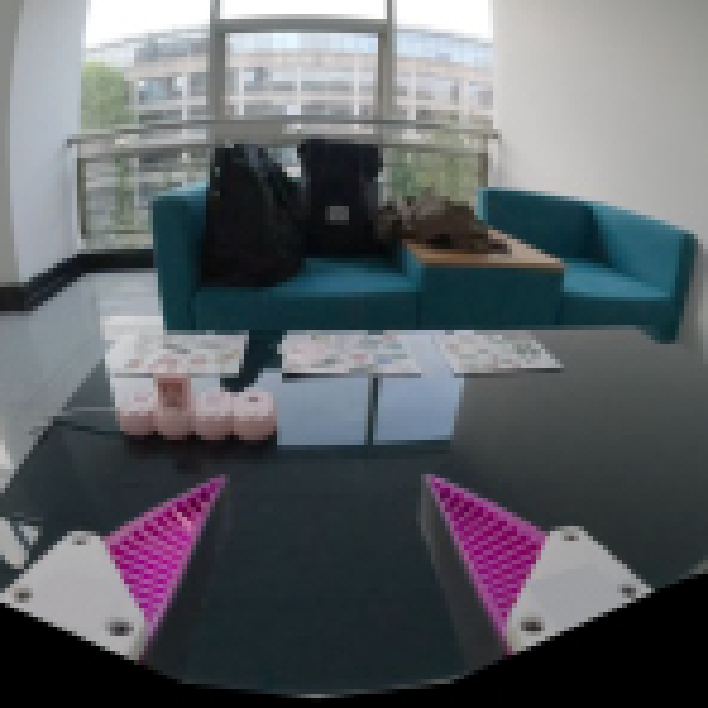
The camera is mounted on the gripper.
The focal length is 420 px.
the spot at 59,294 camera depth: 224.7cm
the spot at 203,456 vs the spot at 270,298 nearer camera: the spot at 203,456
line length the spot at 409,657 to the spot at 59,294: 287.6cm
